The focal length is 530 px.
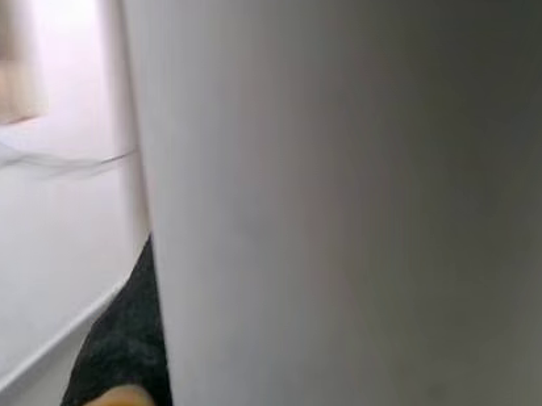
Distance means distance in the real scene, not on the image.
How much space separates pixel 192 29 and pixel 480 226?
4.1cm

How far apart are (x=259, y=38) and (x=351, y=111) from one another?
0.014m

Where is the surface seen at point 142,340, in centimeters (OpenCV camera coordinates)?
(-1.9, 2.0, 8.1)

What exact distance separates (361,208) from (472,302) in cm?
1.8

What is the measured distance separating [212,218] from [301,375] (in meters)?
0.023

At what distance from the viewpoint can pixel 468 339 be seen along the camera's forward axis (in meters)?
0.068

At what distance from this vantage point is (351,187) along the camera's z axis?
63 millimetres

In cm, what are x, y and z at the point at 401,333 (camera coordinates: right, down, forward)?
(1.6, 1.6, 6.7)

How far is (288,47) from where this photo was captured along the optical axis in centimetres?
6.0

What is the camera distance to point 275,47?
6.1cm

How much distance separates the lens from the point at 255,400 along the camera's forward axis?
0.244ft

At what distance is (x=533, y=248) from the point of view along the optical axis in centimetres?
6.4

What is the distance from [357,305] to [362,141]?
0.79 inches

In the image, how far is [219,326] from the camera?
0.074 metres

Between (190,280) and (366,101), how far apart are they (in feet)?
0.114

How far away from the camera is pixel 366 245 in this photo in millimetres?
65

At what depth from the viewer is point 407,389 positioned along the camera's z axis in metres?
0.070

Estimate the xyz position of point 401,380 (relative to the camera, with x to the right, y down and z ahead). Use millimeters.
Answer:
(16, 22, 69)
